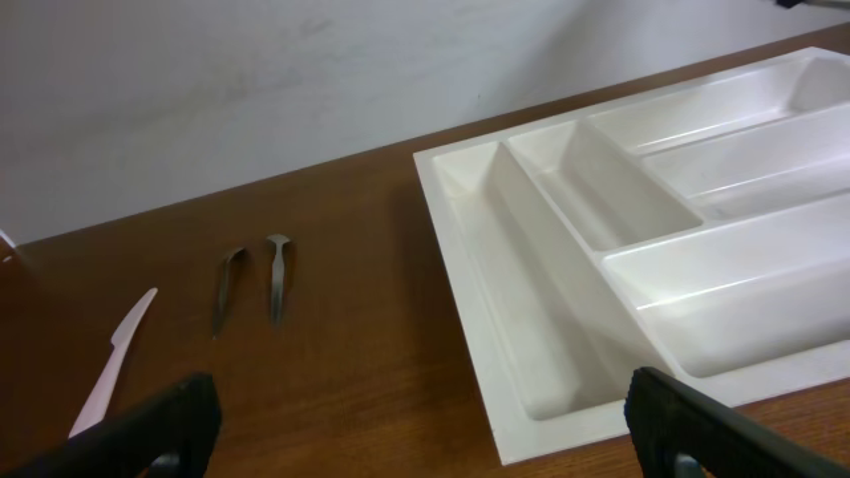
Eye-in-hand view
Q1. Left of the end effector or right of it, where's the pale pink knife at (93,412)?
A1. left

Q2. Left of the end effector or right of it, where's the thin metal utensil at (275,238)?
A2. left

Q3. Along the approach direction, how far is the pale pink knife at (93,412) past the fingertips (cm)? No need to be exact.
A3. 17 cm

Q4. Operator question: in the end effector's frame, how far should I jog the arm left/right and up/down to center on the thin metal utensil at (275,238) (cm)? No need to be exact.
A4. left by 17 cm and down by 13 cm

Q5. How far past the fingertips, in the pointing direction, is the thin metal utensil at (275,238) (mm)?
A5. 356 mm

